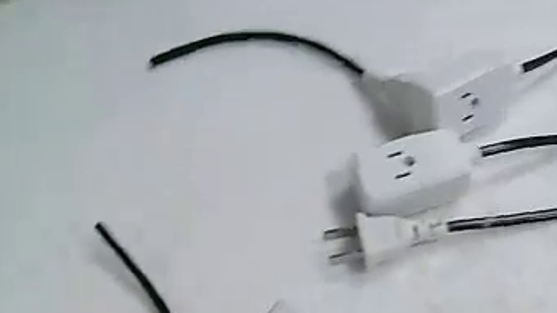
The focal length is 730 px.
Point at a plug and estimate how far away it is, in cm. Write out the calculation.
Position in the image: (419, 172)
Opposite edges: (355, 188), (477, 158)
Size in the image = sqrt((477 - 355)^2 + (188 - 158)^2) = 126 px
True size: about 5.2 cm
Distance from the camera = focal length * true size / size in the image = 730 * 5.2 / 126 = 30.1 cm
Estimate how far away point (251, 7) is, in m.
0.33
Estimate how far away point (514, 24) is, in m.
0.33
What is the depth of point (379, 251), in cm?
27.7
